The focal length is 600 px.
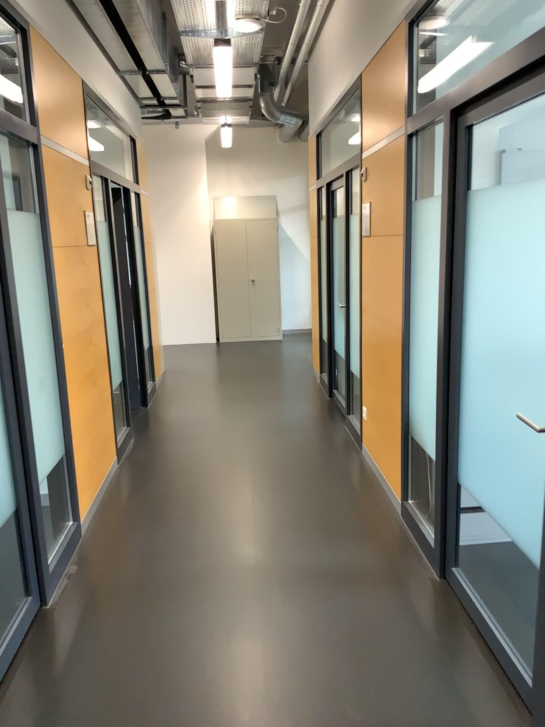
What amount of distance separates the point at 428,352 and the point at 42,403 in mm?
1893

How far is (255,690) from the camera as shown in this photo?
7.08ft

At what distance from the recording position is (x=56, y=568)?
2895 mm

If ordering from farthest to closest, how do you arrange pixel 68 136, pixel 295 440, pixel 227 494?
pixel 295 440
pixel 227 494
pixel 68 136

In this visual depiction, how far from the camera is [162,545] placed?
320cm

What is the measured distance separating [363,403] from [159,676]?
2.44 metres

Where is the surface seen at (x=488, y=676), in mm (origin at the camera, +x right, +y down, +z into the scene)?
(788, 1163, 2191)

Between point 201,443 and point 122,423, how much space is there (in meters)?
0.63

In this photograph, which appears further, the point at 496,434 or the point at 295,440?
the point at 295,440

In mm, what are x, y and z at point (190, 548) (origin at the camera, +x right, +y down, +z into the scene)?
(-426, 1010, 3166)

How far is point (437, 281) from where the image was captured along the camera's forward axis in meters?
2.64

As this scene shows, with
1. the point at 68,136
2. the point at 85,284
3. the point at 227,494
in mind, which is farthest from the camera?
the point at 227,494

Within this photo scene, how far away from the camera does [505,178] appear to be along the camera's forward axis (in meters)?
3.61

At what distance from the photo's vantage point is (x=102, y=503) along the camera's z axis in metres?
3.72

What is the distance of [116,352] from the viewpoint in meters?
4.62

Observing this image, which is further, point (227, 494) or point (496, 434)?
point (227, 494)

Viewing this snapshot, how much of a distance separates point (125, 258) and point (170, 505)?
7.15 feet

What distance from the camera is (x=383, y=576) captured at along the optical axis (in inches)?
112

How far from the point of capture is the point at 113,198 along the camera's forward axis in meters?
4.72

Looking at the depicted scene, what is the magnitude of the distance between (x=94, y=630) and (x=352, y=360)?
2811mm

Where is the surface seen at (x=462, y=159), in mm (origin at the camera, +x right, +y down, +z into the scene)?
(761, -781, 2398)

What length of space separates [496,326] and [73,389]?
2.19m

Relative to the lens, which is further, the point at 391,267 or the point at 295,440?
the point at 295,440
